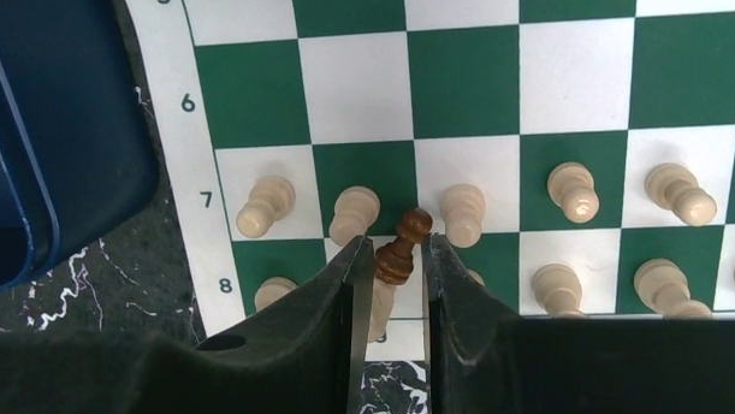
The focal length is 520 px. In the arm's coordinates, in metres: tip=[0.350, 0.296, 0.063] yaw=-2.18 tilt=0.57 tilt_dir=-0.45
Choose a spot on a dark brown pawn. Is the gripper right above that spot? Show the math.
Dark brown pawn: pixel (393, 255)
Where the gripper would land: (411, 196)
Offset right in the picture ≈ -0.006 m
Offset up in the picture ≈ -0.020 m
Picture right, in the arm's axes = (cos(yaw), sin(yaw)) = (cos(-2.18), sin(-2.18)) = (-0.572, -0.820)
Picture up, in the arm's axes = (-sin(yaw), cos(yaw)) = (0.820, -0.572)
Move = offset right × picture right + offset up × picture up = -0.006 × (-0.572, -0.820) + (-0.020) × (0.820, -0.572) = (-0.013, 0.016) m
Target = tip + move = (0.350, 0.296) + (-0.013, 0.016) = (0.337, 0.312) m
Length of the move = √((-0.013)² + 0.016²) = 0.021 m
Lined up (within 0.02 m)? 0.021 ≥ 0.02, so no
